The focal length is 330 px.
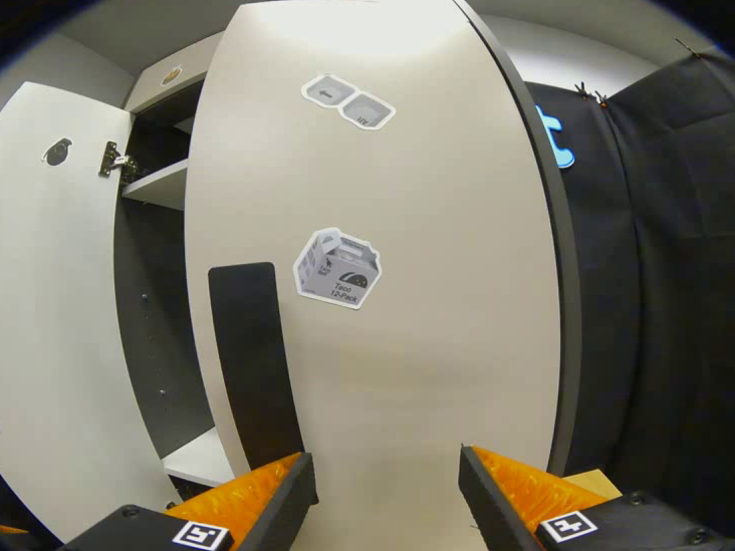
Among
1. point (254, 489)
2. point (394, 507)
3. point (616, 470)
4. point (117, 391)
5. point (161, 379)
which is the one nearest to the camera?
point (254, 489)

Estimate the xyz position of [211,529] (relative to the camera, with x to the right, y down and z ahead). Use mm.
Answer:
(-48, 83, 58)

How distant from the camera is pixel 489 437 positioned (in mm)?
204

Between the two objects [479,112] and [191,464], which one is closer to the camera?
[479,112]

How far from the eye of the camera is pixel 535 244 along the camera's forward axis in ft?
0.697

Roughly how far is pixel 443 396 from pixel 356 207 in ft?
0.535

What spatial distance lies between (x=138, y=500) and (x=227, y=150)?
500 mm

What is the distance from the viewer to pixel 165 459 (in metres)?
0.346

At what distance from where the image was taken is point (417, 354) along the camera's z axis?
8.31 inches

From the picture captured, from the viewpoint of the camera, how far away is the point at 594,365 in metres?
0.712

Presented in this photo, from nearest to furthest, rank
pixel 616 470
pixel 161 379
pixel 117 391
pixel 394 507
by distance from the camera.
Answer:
pixel 394 507 → pixel 117 391 → pixel 161 379 → pixel 616 470

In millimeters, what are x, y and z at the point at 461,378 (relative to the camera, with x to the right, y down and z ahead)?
(67, 82, 209)

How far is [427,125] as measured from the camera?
0.222 meters

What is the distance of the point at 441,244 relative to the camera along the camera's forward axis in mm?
215

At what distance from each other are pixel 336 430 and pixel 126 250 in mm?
403

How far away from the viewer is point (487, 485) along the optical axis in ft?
0.298

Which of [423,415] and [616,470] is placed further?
[616,470]

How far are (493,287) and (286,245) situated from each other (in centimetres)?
14.8

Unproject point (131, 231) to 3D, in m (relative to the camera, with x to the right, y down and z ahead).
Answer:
(-0.346, -0.086, 0.378)

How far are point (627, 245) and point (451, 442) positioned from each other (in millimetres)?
912

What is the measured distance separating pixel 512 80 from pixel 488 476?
1.086 feet

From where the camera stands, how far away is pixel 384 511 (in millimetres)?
202

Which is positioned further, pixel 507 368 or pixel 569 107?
pixel 569 107
